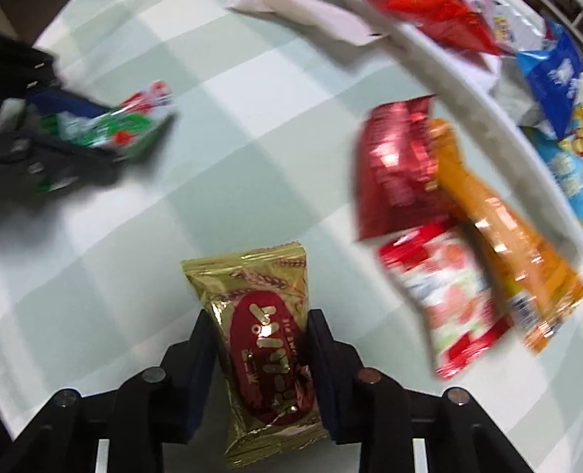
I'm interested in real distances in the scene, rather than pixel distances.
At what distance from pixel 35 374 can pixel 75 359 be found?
0.102ft

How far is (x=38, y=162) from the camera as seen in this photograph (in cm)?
10.1

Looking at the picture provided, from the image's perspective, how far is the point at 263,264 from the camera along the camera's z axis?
105 millimetres

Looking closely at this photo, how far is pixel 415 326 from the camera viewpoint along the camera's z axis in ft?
0.398

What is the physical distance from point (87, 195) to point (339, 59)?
15.9cm

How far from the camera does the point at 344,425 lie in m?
0.062

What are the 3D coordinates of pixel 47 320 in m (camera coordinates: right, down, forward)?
(-0.118, 0.041, 0.110)

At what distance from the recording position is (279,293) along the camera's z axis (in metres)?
0.101

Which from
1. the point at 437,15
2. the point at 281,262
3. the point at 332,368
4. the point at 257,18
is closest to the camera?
the point at 332,368

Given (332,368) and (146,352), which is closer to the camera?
(332,368)

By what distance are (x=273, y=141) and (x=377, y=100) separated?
0.064m

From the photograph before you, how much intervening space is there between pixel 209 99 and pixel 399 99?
10.4cm

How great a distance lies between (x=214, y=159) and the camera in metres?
0.137

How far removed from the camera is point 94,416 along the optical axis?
0.056 metres

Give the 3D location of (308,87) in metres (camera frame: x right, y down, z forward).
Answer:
(0.011, -0.080, 0.150)

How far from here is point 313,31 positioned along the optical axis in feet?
0.536

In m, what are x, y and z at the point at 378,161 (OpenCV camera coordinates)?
(0.036, -0.030, 0.118)

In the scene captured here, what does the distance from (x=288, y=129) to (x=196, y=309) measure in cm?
9.3

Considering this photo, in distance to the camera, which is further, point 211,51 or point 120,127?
point 211,51

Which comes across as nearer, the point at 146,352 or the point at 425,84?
the point at 146,352

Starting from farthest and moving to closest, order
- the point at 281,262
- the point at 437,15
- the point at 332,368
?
1. the point at 437,15
2. the point at 281,262
3. the point at 332,368

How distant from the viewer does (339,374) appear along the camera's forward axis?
0.077m

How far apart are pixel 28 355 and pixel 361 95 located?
0.737ft
